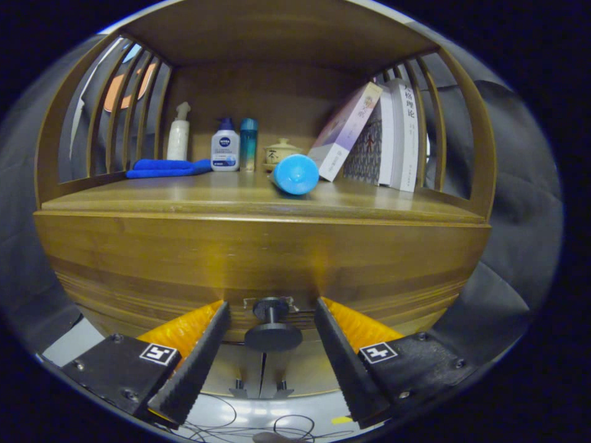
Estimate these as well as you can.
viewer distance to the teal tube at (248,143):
393 mm
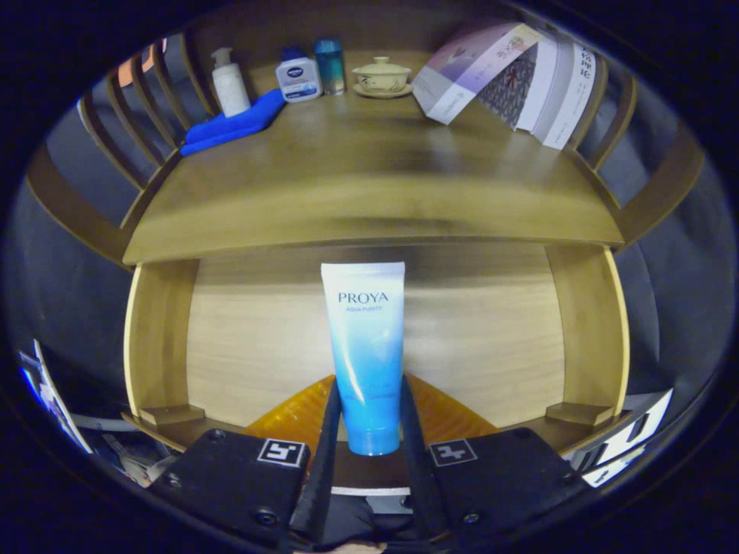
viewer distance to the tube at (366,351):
109 mm
